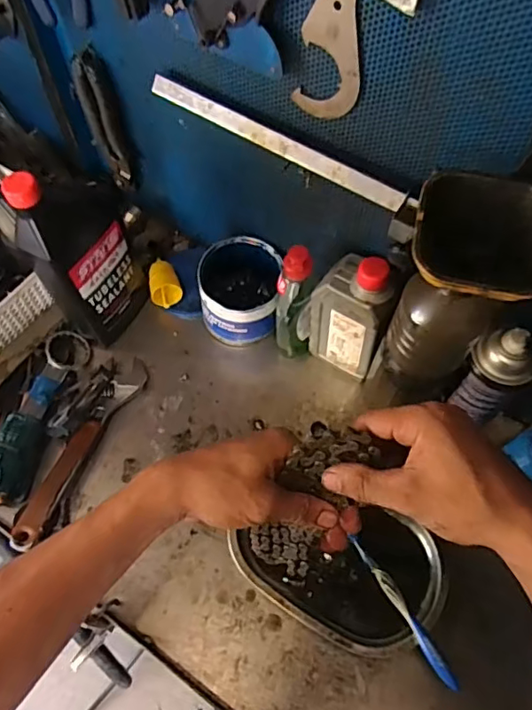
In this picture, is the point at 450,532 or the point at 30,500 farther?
the point at 30,500

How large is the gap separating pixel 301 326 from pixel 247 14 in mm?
318

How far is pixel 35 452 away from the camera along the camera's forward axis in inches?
24.52

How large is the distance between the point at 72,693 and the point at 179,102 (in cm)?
126.2

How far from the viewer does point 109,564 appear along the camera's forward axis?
14.60 inches

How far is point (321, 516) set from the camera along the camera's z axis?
410 millimetres

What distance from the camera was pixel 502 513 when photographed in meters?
0.317

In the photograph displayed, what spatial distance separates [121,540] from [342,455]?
16.3 centimetres

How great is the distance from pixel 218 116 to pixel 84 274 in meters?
0.217

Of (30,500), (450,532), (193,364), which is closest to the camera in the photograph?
(450,532)

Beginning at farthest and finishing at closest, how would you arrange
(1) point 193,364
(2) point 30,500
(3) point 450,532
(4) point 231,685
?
(1) point 193,364
(2) point 30,500
(4) point 231,685
(3) point 450,532

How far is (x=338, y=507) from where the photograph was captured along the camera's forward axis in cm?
41.4

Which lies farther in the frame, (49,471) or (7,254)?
(7,254)

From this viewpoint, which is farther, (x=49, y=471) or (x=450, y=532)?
(x=49, y=471)

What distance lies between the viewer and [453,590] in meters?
0.537

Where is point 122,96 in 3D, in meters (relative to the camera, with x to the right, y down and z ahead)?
(-0.161, -0.291, 0.614)

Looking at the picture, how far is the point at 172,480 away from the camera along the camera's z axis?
37.8cm

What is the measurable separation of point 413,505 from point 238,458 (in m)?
0.123

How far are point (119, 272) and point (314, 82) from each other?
311 mm

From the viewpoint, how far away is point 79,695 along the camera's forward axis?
121.0 cm

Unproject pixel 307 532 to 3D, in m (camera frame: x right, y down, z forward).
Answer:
(0.033, 0.143, 0.442)

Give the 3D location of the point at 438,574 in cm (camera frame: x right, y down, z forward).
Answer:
(17.2, 21.8, 54.2)

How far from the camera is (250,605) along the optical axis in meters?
0.544
